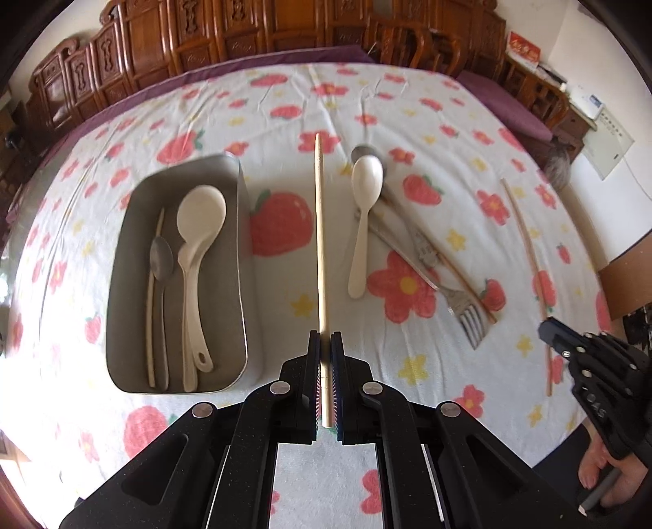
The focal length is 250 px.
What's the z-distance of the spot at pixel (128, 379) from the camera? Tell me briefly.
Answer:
Seen from the camera, the spot at pixel (128, 379) lies at a depth of 13.8cm.
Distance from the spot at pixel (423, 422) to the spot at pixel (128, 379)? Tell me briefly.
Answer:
The distance separating the spot at pixel (128, 379) and the spot at pixel (423, 422) is roughly 20.1cm.
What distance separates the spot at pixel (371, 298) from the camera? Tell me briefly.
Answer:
In camera coordinates, the spot at pixel (371, 298) has a depth of 20.9cm.
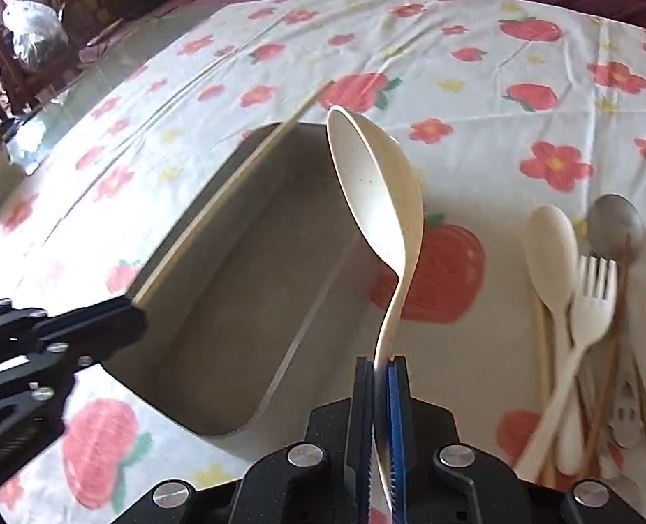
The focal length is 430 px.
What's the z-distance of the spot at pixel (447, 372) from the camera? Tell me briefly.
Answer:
Seen from the camera, the spot at pixel (447, 372) lies at a depth of 21.7cm.
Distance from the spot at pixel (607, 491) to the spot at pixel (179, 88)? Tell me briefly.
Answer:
The distance separating the spot at pixel (179, 88) and the spot at pixel (607, 491) is roughly 59.6cm.
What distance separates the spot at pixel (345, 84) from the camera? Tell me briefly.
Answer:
In camera coordinates, the spot at pixel (345, 84) has a depth of 41.7cm.
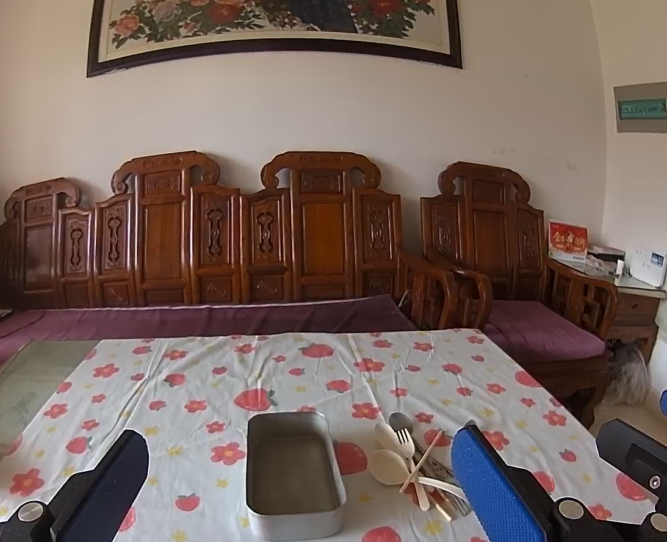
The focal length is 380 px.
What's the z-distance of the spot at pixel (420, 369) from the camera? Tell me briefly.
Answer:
Seen from the camera, the spot at pixel (420, 369) lies at a depth of 80.7cm.
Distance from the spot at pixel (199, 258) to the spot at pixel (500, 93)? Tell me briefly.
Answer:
The distance separating the spot at pixel (500, 93) and the spot at pixel (199, 258) is roughly 168.0cm.
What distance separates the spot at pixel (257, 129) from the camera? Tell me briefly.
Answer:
In camera coordinates, the spot at pixel (257, 129) has a depth of 157.0cm.
